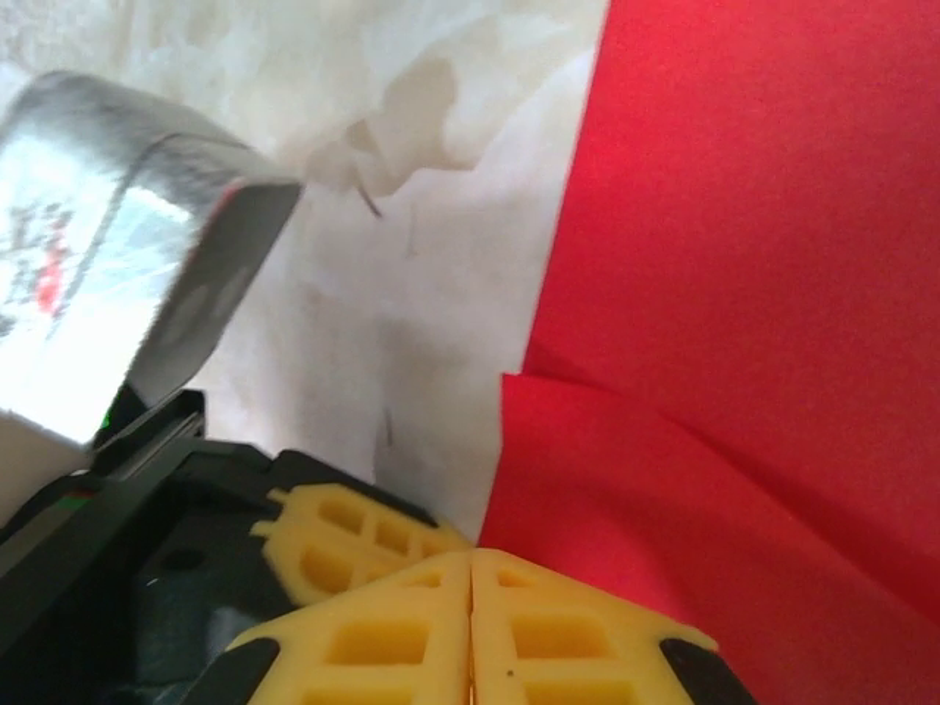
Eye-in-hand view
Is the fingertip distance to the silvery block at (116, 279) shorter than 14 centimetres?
Yep.

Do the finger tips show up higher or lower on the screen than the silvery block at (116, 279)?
Lower.

